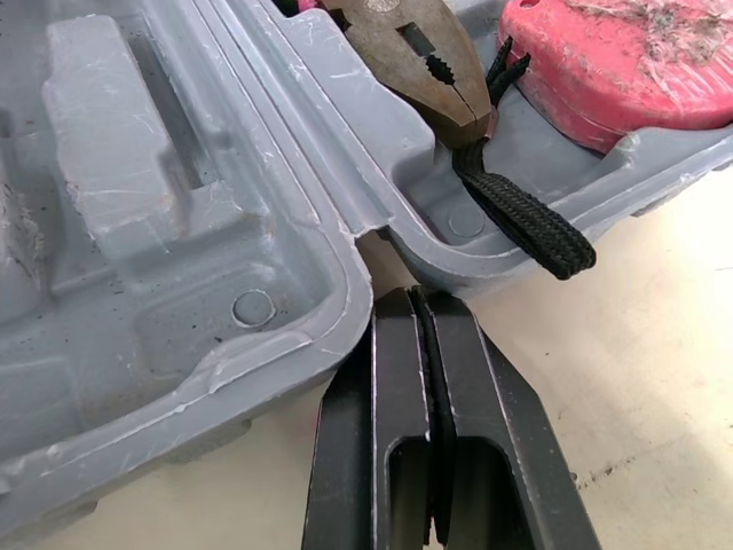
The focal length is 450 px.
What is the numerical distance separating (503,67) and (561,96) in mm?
19

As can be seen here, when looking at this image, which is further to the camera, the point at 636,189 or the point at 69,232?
the point at 69,232

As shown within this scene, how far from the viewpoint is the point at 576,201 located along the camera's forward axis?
8.7cm

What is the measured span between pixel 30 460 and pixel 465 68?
0.11 meters

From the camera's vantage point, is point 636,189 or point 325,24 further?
point 325,24

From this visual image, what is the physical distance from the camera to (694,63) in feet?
0.31

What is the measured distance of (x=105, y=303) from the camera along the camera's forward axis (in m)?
0.09

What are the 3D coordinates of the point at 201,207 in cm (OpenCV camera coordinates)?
(-3.8, -1.5, 10.1)

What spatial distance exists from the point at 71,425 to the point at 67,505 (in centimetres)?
2.9

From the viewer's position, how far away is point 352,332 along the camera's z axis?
0.07 metres

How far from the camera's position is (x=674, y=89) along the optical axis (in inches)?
3.61

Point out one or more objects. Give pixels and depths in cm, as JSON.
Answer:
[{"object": "tape measure", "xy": [620, 57], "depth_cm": 9.6}]

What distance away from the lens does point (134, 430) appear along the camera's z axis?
6.5 cm

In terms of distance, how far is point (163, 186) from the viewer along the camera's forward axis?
9.5 cm

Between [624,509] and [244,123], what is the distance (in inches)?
4.64

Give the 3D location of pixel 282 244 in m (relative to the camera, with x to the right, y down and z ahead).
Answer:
(-0.018, -0.007, 0.096)

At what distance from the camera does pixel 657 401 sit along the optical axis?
0.11 m

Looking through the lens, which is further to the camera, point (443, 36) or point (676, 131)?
point (443, 36)
